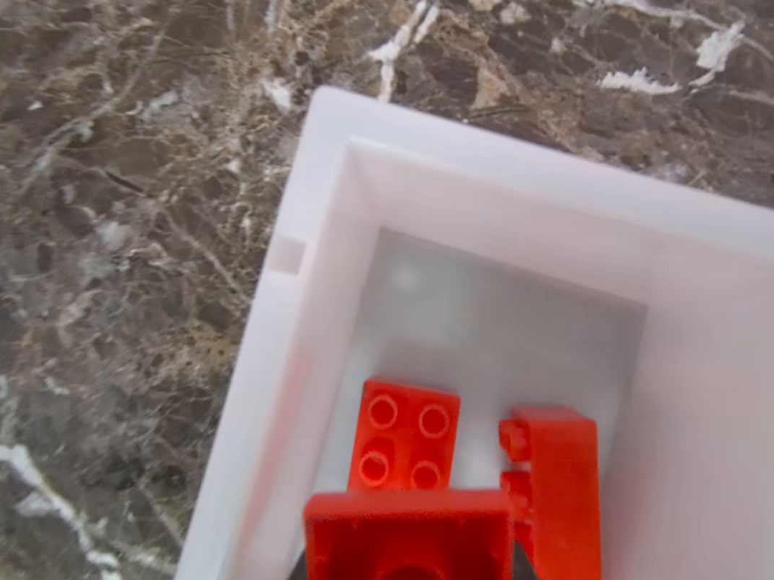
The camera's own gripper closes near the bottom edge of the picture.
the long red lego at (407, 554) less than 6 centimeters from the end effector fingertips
Yep.
